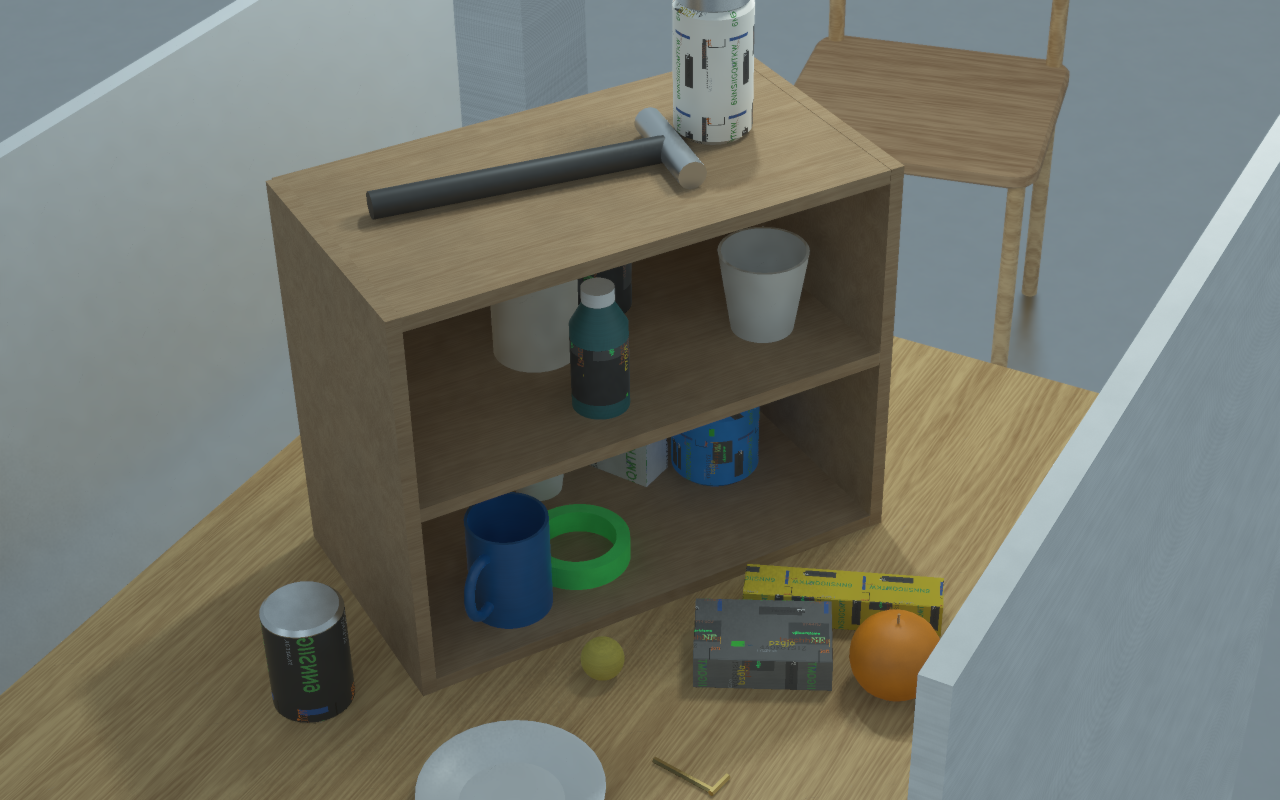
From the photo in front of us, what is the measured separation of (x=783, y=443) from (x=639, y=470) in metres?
0.165

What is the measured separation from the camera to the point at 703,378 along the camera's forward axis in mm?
1927

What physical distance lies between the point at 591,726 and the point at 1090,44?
3.185 m

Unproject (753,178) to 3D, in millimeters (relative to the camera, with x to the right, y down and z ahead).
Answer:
(100, -195, 1836)

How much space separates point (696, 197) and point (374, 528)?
1.352 feet

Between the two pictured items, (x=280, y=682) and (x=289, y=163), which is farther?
(x=289, y=163)

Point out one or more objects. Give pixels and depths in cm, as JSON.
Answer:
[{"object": "box", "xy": [848, 592], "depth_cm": 194.1}, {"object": "ball", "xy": [602, 658], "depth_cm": 187.7}]

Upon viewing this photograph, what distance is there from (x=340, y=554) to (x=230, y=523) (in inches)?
6.19

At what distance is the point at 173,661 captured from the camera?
1.932 meters

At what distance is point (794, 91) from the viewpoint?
1.971 meters

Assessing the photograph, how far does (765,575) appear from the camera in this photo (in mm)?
1962

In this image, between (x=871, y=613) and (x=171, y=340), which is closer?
(x=871, y=613)

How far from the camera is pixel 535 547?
1899 mm

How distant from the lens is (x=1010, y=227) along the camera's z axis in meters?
3.311

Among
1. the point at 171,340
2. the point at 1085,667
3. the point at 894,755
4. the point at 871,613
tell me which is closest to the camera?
the point at 1085,667

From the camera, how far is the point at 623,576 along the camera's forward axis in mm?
2000

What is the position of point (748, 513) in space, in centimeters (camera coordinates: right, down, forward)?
(10.8, 11.3, 207.6)

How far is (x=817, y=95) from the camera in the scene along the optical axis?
3.477 meters
